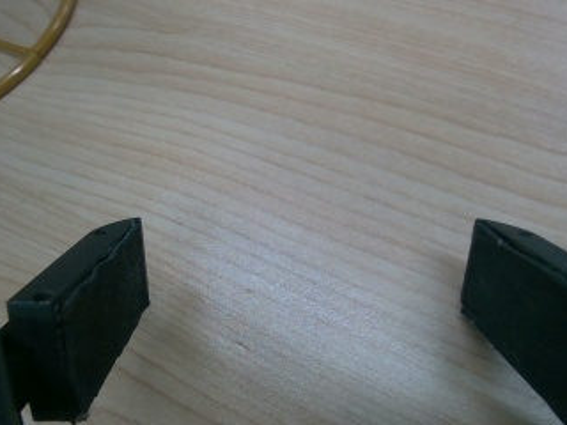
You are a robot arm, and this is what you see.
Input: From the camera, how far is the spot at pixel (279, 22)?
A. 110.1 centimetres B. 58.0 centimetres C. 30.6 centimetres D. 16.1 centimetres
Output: D
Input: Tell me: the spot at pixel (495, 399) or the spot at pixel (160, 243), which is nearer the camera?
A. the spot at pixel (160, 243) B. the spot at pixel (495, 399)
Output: B
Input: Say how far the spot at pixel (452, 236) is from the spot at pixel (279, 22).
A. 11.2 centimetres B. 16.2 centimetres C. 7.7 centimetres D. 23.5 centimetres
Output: A
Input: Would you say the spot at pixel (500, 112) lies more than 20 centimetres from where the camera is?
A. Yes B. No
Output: B
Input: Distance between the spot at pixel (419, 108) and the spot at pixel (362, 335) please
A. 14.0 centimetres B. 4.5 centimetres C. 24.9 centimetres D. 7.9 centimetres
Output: D
